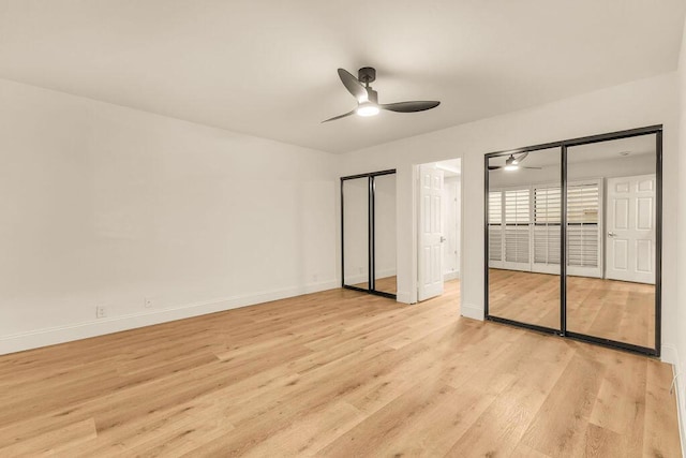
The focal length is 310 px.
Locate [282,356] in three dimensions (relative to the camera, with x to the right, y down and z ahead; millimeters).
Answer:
(-581, 1225, 2986)

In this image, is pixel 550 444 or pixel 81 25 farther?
pixel 81 25

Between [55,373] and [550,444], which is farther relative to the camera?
[55,373]

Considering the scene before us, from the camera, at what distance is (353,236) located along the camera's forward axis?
236 inches

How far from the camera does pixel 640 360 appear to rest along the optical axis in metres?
2.84

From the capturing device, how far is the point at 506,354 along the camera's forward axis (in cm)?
301

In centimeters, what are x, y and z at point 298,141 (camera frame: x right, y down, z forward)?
(-74, -146, 518)

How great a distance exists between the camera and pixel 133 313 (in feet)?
12.4

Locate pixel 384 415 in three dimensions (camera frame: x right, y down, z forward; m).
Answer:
(0.27, 1.23, 2.05)

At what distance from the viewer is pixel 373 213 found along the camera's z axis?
5.63m

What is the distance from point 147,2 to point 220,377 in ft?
9.01

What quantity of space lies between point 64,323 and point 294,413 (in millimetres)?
2961

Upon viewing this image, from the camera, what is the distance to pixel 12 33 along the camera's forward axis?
228 cm

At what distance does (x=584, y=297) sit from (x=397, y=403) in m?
2.68

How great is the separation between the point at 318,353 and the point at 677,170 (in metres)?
3.64

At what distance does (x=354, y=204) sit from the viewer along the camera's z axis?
19.4 feet

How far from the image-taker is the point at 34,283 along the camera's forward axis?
126 inches

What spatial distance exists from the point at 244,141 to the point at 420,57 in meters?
3.08

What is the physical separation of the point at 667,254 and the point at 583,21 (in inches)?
87.7

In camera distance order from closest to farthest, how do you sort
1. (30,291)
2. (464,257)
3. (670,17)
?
(670,17), (30,291), (464,257)

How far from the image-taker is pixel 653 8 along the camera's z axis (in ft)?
6.60

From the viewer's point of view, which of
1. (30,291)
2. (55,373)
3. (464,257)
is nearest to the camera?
(55,373)

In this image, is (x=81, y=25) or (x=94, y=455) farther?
(x=81, y=25)
